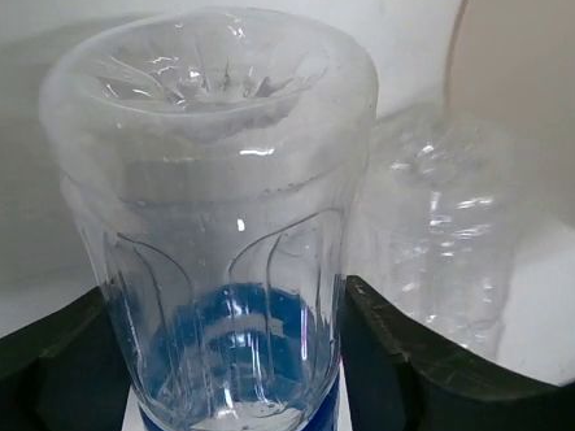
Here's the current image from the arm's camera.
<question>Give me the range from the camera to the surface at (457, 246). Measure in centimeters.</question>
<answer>31.4 centimeters.</answer>
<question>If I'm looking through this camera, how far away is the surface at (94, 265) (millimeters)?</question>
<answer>191 millimeters.</answer>
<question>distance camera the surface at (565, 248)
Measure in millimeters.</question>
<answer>394 millimeters.</answer>
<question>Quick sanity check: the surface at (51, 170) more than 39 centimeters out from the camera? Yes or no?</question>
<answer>No.</answer>
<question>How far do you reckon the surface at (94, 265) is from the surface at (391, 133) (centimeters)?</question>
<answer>14.2 centimeters.</answer>
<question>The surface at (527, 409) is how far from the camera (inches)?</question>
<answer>1.5 inches.</answer>
